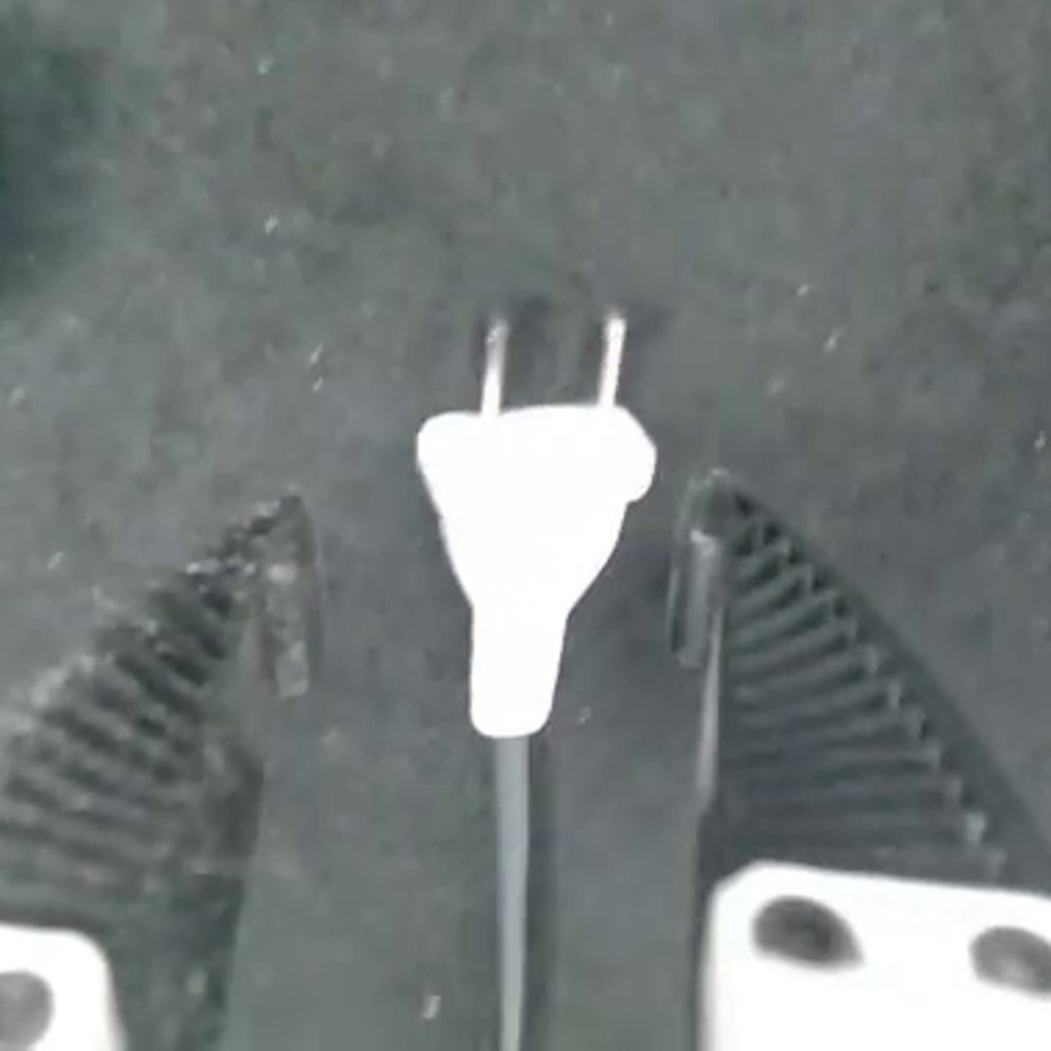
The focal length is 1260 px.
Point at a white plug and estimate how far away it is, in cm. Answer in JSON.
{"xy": [536, 489], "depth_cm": 13.6}
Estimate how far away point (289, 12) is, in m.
0.125
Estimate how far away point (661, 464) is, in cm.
14.5
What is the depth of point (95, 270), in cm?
13.2
